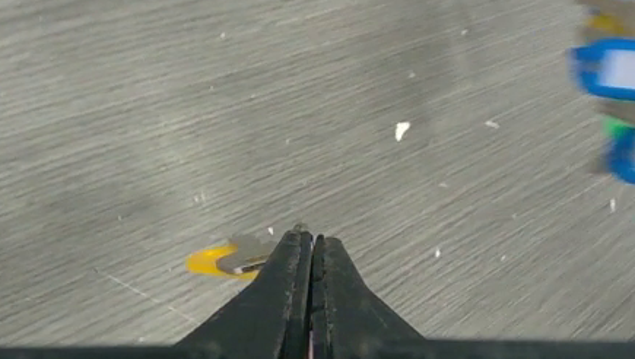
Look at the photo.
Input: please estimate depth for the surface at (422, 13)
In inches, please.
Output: 11.9 in.
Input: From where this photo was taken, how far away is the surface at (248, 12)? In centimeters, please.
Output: 24.7 cm.
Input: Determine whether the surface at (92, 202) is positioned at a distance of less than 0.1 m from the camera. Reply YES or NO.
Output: NO.
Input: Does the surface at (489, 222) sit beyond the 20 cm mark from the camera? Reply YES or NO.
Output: YES.
